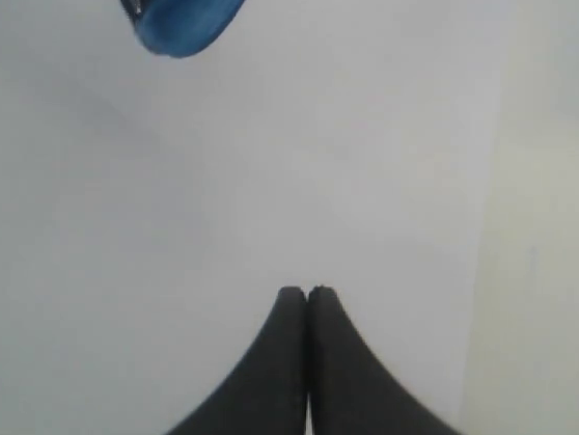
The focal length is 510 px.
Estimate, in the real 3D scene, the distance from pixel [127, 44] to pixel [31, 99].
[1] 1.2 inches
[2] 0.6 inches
1
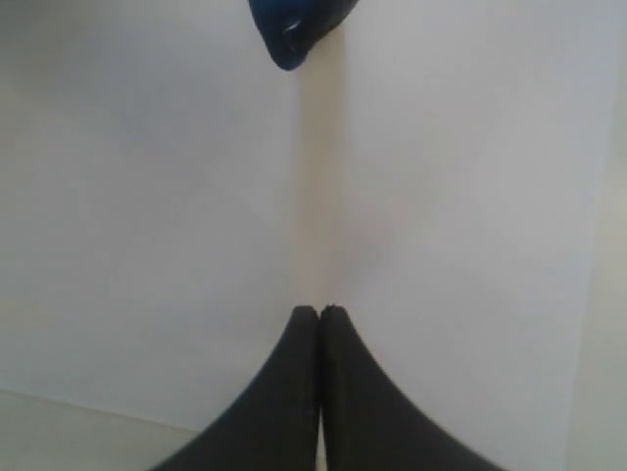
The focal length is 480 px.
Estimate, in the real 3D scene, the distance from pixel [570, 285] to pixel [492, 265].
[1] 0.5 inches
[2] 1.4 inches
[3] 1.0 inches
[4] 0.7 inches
2
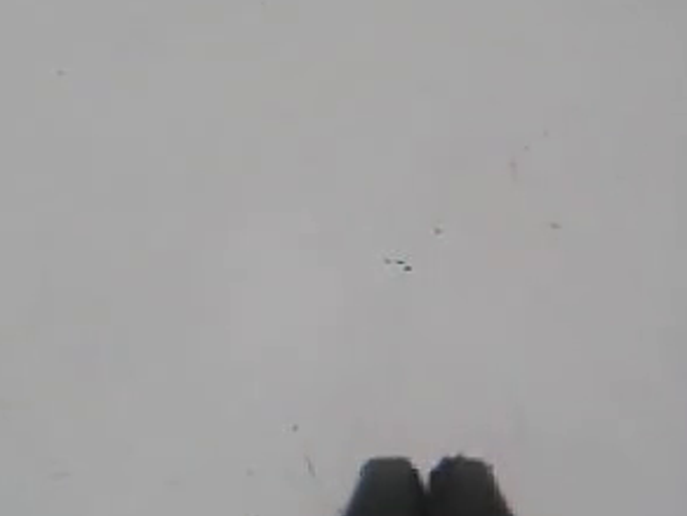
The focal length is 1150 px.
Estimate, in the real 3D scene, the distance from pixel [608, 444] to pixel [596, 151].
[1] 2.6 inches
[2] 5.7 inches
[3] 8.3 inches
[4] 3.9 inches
4
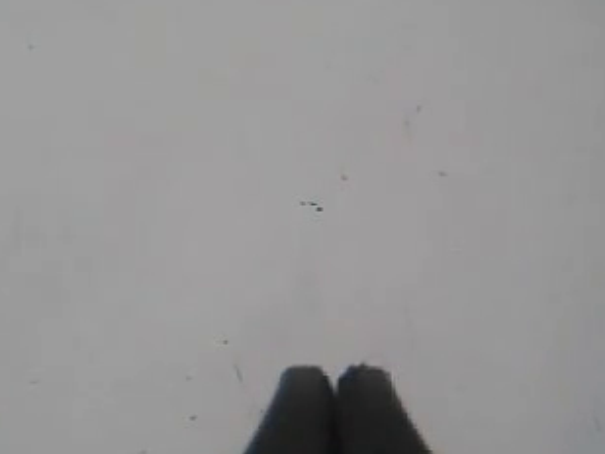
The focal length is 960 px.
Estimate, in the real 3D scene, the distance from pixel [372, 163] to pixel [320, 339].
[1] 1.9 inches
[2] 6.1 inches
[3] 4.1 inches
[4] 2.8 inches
4
